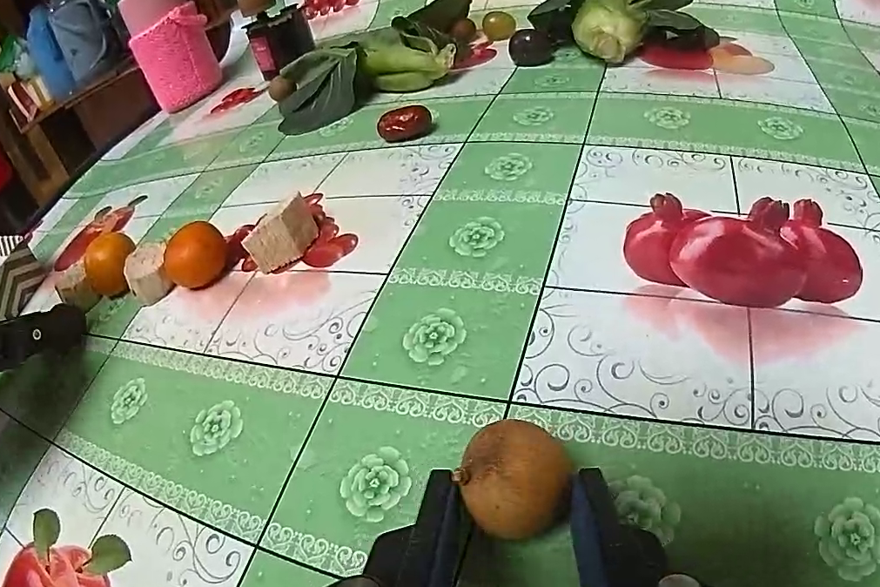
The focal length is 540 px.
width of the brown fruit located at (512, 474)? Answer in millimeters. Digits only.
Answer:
24
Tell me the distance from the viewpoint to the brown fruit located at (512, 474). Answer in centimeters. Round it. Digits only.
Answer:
11
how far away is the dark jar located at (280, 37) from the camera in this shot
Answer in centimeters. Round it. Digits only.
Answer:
39
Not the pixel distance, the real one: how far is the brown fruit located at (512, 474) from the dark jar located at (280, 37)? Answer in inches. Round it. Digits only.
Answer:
18
